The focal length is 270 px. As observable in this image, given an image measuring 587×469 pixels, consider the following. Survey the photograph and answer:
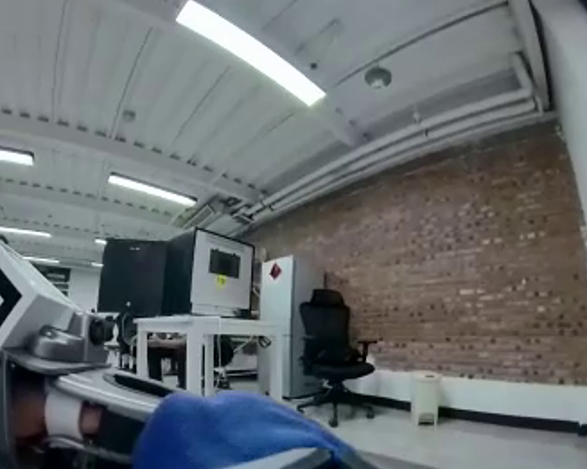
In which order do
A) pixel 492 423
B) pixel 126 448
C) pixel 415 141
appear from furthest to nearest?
pixel 415 141 > pixel 492 423 > pixel 126 448

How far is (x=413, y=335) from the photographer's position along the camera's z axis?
7.149ft

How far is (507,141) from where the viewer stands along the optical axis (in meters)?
2.051

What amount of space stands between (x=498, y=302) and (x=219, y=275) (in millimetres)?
2043

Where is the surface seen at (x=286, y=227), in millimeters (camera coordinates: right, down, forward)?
(-106, -108, 4087)

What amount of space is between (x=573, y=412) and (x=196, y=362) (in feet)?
7.891

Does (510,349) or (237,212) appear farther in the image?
(237,212)

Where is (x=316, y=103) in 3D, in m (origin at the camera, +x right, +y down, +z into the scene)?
(0.194, -1.260, 2.623)

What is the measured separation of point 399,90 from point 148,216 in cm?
448.4

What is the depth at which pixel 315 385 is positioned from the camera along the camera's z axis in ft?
8.035

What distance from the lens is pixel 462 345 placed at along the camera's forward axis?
1.817 m

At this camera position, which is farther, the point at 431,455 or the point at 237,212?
the point at 237,212

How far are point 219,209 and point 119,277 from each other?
3121 millimetres

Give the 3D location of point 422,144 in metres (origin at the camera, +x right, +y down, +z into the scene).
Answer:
(1.206, -0.926, 2.514)

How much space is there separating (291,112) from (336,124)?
479mm

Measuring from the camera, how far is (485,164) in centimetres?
214.8

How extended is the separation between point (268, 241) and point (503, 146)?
335.0 cm

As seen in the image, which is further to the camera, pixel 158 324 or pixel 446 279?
pixel 446 279

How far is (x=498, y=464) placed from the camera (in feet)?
2.623

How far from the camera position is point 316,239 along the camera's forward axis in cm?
352.5

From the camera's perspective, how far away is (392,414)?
1850mm

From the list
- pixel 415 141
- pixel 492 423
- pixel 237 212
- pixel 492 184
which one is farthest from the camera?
pixel 237 212

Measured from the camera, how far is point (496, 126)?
6.708ft
